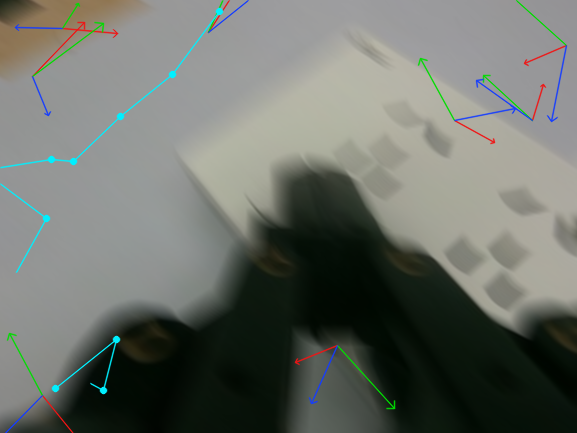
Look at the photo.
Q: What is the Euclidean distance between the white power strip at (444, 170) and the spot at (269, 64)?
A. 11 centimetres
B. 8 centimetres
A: A
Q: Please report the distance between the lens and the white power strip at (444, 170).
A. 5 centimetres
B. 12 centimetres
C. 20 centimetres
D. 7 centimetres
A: B
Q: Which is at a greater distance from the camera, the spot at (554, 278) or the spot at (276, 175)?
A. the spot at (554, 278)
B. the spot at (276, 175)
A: B
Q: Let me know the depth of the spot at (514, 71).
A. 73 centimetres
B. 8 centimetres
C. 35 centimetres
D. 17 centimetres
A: D
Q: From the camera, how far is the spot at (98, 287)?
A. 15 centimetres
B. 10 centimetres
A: A
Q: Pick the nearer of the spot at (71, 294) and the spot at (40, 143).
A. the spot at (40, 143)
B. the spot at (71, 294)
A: B
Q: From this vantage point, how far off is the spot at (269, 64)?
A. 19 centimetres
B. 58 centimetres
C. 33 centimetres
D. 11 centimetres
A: A
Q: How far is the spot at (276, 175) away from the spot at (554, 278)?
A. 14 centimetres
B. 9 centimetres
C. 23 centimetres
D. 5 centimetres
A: B
